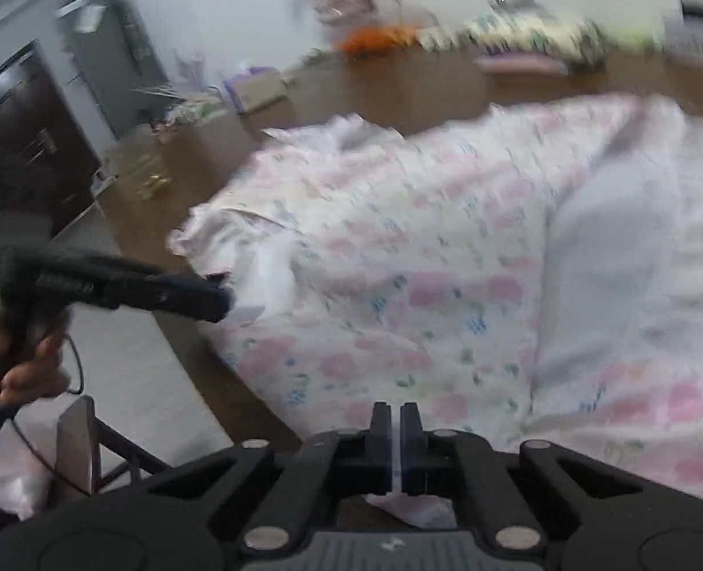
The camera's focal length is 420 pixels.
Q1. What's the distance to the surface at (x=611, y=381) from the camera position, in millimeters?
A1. 154

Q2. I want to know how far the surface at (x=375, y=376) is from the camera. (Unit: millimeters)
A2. 197

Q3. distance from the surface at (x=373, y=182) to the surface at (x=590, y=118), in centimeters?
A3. 19.7

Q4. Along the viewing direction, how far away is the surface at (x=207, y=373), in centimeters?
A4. 26.2

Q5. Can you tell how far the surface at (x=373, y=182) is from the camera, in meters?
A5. 0.369

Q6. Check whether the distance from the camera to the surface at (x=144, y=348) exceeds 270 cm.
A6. no

